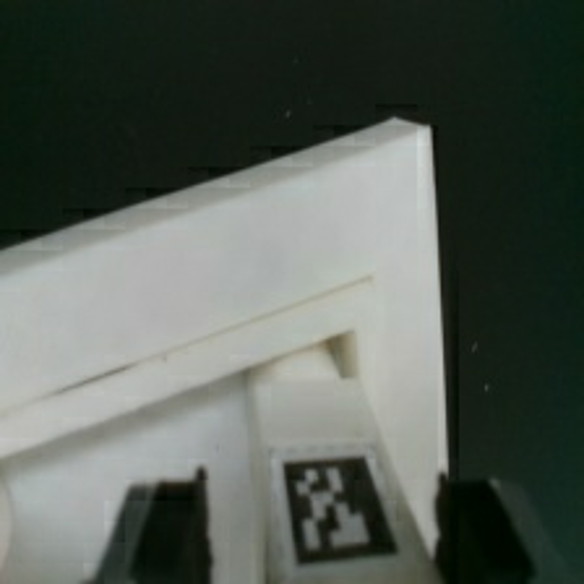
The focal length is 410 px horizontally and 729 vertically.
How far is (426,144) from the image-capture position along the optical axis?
11.8 centimetres

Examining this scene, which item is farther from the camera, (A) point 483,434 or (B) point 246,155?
(A) point 483,434

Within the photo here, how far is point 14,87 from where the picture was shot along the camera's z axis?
0.125m

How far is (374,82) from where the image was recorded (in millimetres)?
140

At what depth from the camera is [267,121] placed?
13.7 centimetres

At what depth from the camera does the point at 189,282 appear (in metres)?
0.114

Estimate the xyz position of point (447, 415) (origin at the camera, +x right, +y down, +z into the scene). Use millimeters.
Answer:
(60, 29, 165)

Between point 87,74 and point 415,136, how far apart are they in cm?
10.0

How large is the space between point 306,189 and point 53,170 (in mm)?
81

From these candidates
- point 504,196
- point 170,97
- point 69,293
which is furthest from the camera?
point 504,196

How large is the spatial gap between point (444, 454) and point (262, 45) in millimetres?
95

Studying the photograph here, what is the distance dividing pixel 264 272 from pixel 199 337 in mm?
21

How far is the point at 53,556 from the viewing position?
14.7cm

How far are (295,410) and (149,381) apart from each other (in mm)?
46

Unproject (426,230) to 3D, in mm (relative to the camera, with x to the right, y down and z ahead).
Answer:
(38, -9, 121)

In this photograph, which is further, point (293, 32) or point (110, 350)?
point (293, 32)

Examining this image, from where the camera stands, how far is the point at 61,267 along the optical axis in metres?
0.108

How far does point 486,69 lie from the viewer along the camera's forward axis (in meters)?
0.145

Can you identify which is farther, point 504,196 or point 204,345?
point 504,196

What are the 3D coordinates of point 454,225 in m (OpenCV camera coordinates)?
(0.059, -0.013, 0.153)

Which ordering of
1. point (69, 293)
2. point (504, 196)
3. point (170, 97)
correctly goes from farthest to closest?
point (504, 196) → point (170, 97) → point (69, 293)

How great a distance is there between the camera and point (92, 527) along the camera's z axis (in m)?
0.148

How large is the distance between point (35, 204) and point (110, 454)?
0.053 meters
